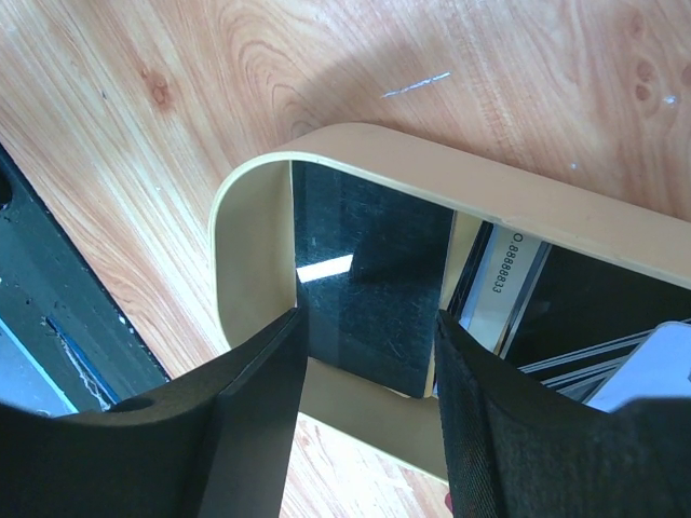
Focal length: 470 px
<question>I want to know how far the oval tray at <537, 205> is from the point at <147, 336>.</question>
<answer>Around 23.6 cm.</answer>
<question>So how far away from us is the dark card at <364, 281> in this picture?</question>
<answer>Around 15.2 cm.</answer>
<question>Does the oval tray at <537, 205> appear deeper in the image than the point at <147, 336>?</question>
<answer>No.</answer>
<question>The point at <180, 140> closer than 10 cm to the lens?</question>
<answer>No.</answer>
